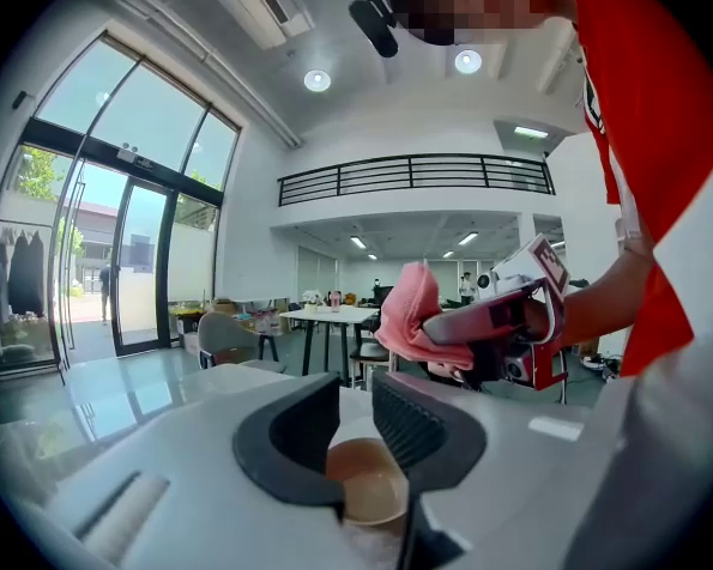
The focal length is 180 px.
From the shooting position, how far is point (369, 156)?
3461 millimetres

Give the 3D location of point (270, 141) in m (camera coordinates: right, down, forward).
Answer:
(-2.096, -3.459, 3.502)

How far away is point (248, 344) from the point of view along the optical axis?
1235 mm

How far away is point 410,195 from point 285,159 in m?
3.43

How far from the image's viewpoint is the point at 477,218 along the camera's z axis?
11.622 ft

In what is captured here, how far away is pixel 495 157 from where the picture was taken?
8.975ft

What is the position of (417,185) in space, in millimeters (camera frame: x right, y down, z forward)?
(1203, -1994, 3240)

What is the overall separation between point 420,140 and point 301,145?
292.2 cm

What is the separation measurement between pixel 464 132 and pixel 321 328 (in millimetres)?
5761

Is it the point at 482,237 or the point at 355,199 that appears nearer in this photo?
the point at 355,199

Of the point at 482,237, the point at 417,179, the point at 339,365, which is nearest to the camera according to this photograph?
the point at 339,365

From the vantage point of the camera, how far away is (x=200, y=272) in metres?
2.61

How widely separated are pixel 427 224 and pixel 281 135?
4.29 m

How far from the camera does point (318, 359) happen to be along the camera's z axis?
2573 mm

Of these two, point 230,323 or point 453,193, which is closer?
point 230,323

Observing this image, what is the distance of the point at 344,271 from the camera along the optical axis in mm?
7288

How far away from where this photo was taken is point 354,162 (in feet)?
11.41

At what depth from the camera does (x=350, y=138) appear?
11.719 ft

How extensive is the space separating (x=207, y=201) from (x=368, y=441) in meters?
3.93

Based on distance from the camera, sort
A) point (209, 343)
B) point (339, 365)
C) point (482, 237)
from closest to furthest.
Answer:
point (209, 343) → point (339, 365) → point (482, 237)

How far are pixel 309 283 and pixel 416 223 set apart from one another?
3760 millimetres

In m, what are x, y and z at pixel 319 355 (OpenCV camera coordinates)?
(-0.595, 1.118, 2.764)
